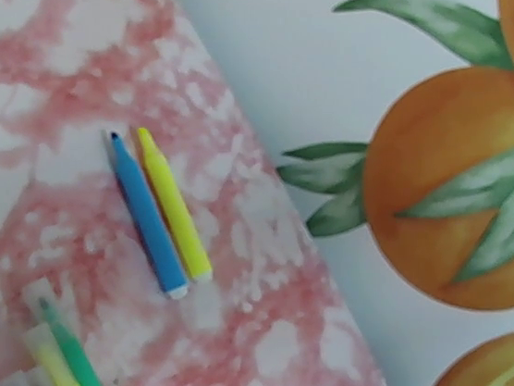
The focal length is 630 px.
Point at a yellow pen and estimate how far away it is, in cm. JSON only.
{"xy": [156, 166], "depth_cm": 44.2}
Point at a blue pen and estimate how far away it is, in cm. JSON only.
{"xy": [156, 239], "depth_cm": 41.2}
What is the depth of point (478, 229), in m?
0.619
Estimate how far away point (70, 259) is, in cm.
35.5
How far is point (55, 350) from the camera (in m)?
0.308
